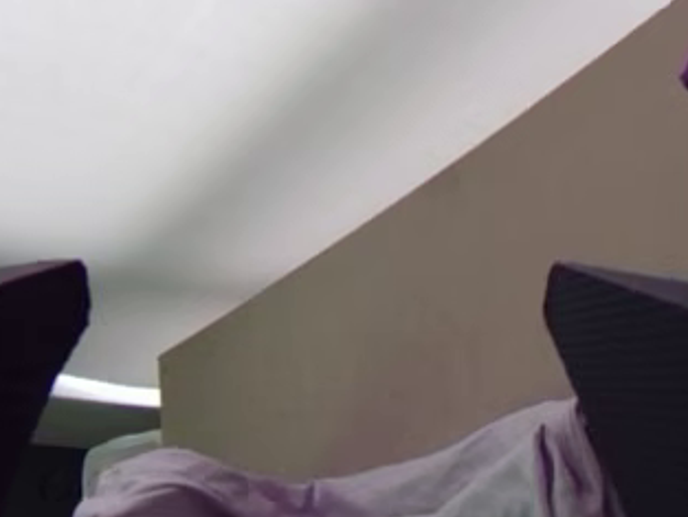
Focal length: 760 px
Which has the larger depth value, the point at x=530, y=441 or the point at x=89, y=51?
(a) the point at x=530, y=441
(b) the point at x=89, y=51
(b)
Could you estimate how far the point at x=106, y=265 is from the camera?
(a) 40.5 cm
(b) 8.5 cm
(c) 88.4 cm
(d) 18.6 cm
(c)
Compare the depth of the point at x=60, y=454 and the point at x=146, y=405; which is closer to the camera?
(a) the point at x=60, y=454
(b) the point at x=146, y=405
(b)
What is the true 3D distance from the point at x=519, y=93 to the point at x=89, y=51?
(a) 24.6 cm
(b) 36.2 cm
(b)
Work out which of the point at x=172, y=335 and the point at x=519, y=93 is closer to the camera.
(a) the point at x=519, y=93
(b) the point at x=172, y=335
(a)
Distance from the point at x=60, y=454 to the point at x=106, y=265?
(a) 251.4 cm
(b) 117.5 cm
(b)
